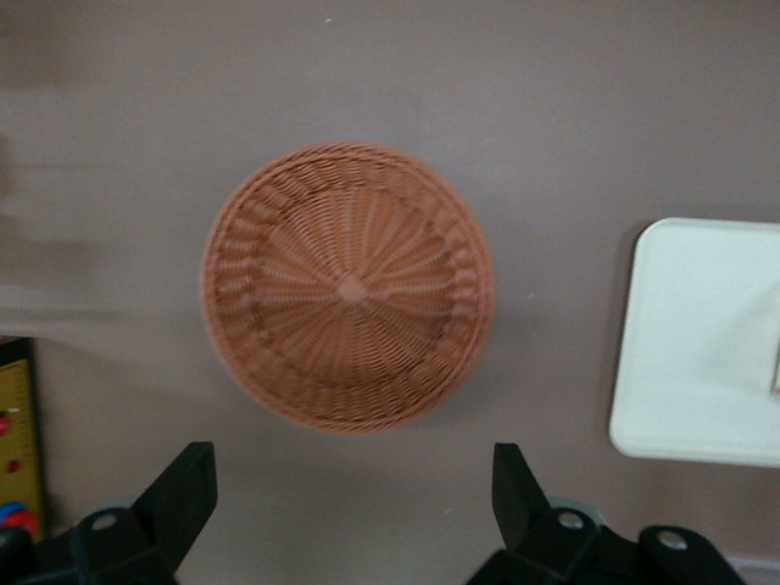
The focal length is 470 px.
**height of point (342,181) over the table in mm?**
~21 millimetres

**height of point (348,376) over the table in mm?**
~16 millimetres

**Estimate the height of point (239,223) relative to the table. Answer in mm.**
~43 millimetres

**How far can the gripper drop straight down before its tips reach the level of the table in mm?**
~364 millimetres

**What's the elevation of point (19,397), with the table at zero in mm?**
~28 millimetres

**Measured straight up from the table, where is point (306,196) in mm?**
~16 millimetres

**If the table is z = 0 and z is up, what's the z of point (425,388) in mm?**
~41 millimetres

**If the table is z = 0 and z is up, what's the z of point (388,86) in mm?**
~0 millimetres

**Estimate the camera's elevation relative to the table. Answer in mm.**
~516 millimetres

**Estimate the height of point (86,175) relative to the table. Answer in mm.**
~0 millimetres

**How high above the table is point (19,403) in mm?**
~29 millimetres

